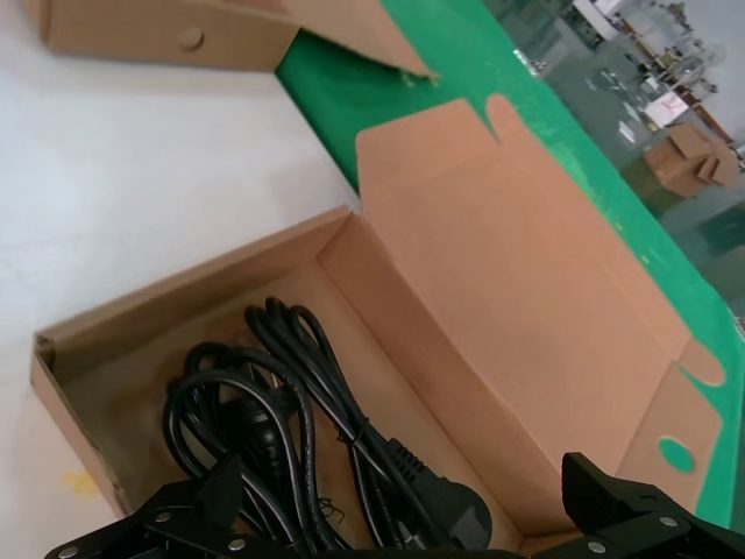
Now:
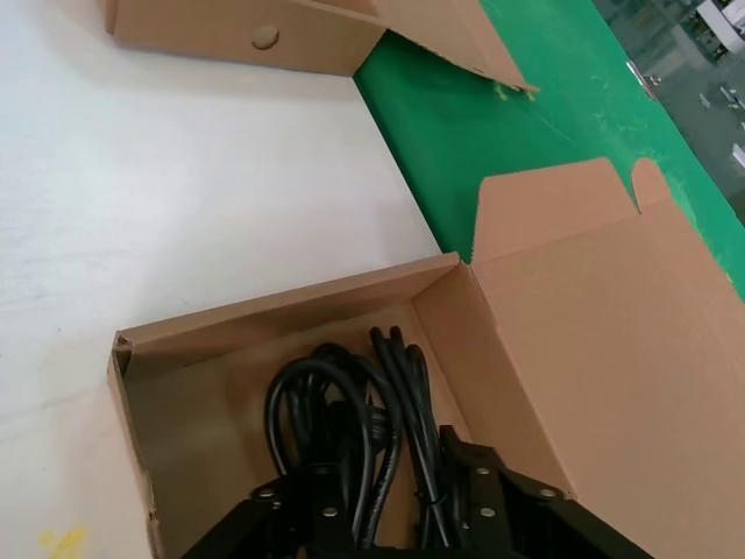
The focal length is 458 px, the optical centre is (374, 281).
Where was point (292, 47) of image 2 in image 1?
[217, 48]
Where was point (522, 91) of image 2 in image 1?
[425, 78]
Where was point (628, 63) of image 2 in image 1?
[515, 51]
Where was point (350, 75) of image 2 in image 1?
[272, 71]
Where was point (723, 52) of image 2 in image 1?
[600, 41]
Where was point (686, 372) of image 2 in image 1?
[583, 291]
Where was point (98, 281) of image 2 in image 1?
[74, 260]
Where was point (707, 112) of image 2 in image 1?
[594, 95]
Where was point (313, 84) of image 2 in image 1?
[240, 81]
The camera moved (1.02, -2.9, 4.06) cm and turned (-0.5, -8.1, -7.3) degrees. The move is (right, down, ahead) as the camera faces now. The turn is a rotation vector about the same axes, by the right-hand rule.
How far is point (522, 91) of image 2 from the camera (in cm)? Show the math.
Match in image 1: (425, 78)
Lens distortion: small
Without the rotation = (425, 78) rotated by (0.5, 8.1, 7.3) degrees = (519, 80)
Parallax in y = 80 - 91 = -11 px
Pixels from centre = 80 - 281 = -201 px
Depth = (focal length * move down - pixels from centre * move ahead) / parallax = (458 * (-2.9) - (-201) * 4.06) / (-11) = (-1328.2 - (-816.06)) / (-11) = -512.14 / (-11) = 46.6 cm
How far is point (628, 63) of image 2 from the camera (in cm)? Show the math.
Match in image 1: (515, 51)
Lens distortion: small
Without the rotation = (515, 51) rotated by (0.5, 8.1, 7.3) degrees = (621, 57)
Parallax in x = 621 - 628 = -7 px, too small to triangulate
Depth ~ 69.0 cm
